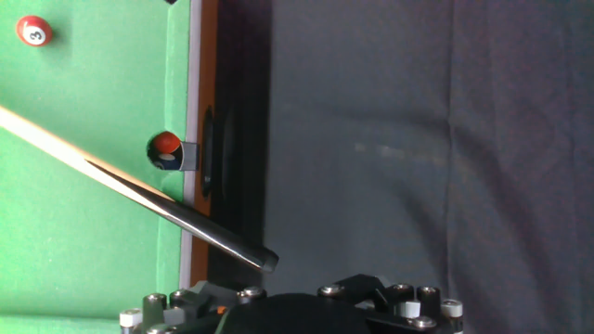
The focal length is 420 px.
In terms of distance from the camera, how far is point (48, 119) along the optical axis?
0.362 m

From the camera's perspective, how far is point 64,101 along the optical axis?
0.362 metres

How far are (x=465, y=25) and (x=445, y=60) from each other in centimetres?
4.0

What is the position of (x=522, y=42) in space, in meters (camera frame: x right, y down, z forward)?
(0.223, -0.122, 0.423)

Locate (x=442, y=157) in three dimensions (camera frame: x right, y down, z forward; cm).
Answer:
(14.3, -0.6, 42.2)

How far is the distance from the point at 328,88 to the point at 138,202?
207 millimetres

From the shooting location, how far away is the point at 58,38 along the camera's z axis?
36.1 cm

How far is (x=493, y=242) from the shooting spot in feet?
1.389

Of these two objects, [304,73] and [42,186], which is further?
[304,73]

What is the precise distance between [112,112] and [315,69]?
19.2cm

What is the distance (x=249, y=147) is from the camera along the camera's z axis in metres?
0.418

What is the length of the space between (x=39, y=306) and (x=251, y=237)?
0.191m

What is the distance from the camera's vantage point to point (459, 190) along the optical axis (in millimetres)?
423

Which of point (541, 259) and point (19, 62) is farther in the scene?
point (541, 259)

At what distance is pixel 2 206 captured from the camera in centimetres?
36.0

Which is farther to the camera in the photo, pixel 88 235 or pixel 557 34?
pixel 557 34

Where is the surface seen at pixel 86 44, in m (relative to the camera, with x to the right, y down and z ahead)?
(-0.183, -0.102, 0.362)

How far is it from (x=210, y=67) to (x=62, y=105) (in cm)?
13.0

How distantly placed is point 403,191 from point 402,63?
5.06 inches

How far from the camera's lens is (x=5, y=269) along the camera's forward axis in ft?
1.181

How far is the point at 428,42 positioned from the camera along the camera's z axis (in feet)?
1.383
